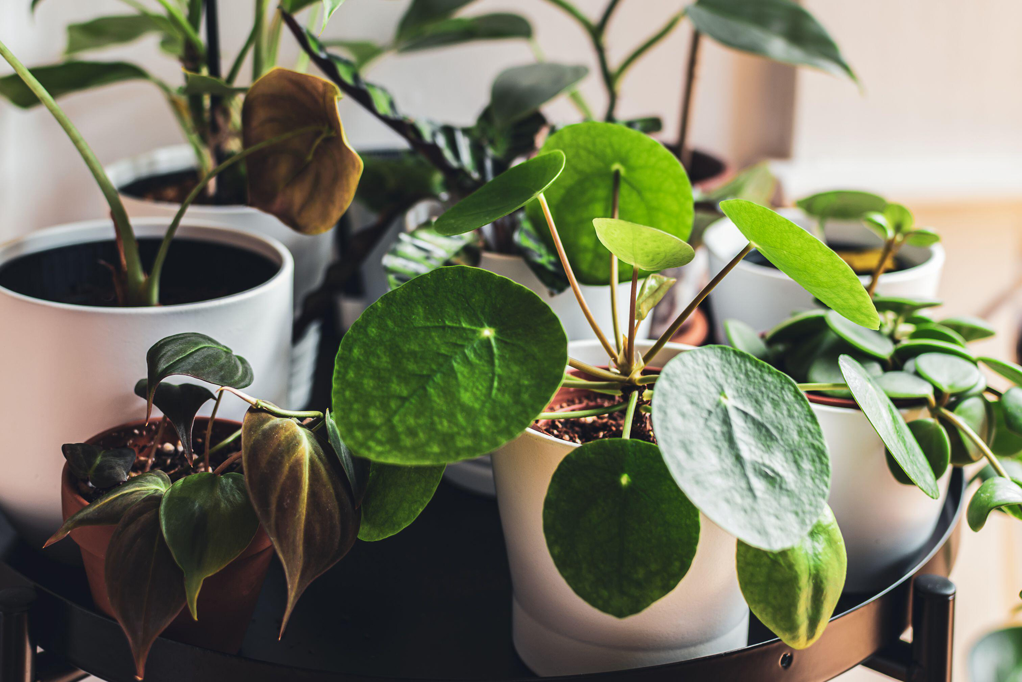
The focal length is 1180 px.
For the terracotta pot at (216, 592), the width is 10.0 cm.
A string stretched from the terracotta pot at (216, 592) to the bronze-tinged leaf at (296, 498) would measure 7.3 cm.
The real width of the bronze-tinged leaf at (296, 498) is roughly 3.9 cm.
